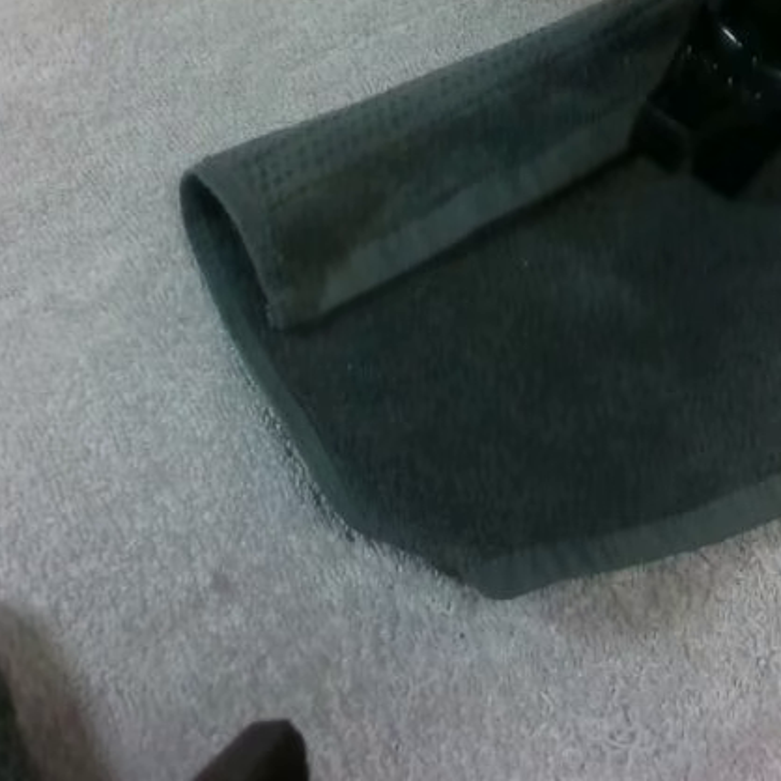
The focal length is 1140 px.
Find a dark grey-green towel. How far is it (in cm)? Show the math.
Location: (550, 361)
Edge pixels: (545, 31), (742, 530)
Apparent size = sqrt((742 - 545)**2 + (530 - 31)**2) = 536 px
Real size ~ 20.7 cm
Distance from the camera = focal length * real size / apparent size = 1140 * 20.7 / 536 = 44.0 cm
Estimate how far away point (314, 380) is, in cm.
40.9
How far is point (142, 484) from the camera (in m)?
0.378
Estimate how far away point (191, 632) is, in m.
0.367
